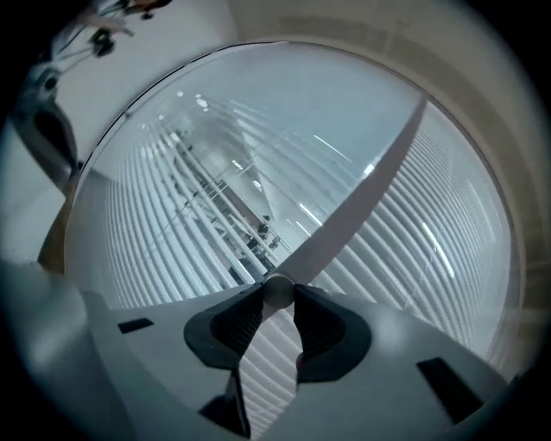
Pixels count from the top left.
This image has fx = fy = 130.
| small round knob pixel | (278, 291) |
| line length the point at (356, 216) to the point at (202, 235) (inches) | 8 |
